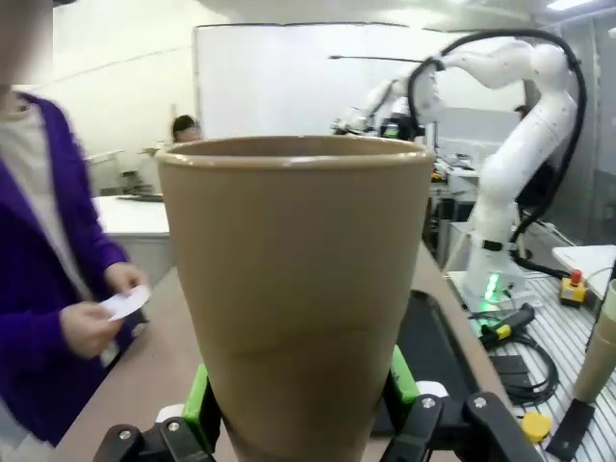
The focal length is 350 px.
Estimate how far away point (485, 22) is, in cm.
281.1
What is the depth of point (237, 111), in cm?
314.7
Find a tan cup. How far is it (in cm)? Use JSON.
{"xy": [295, 231], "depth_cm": 6.4}
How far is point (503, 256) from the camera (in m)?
0.768
